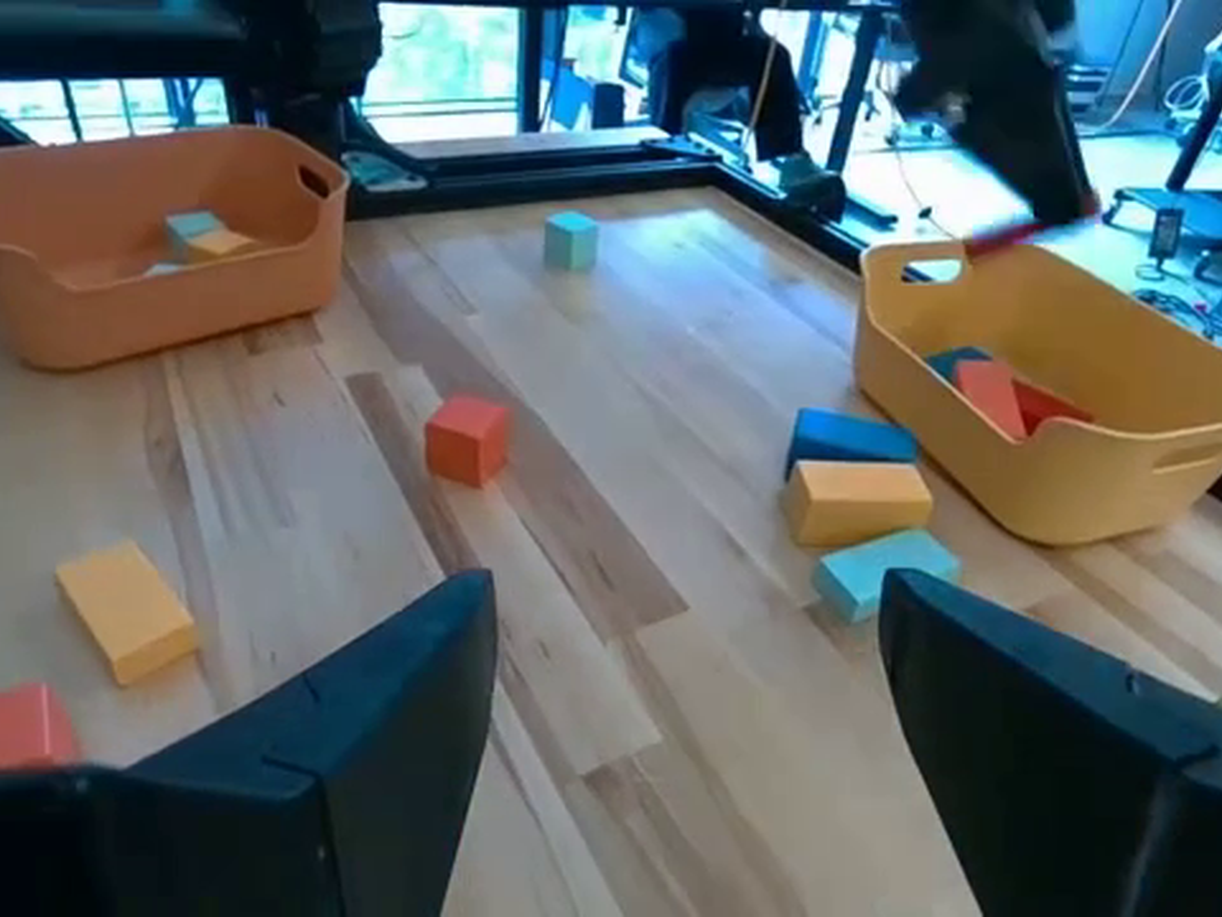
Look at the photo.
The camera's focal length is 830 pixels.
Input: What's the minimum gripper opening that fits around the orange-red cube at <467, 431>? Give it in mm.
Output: 39 mm
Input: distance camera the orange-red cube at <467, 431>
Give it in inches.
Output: 15.3 in
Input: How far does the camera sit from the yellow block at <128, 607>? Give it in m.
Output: 0.303 m
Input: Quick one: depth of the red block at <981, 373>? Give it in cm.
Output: 47.8 cm
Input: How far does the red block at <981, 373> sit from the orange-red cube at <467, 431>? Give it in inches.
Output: 11.7 in
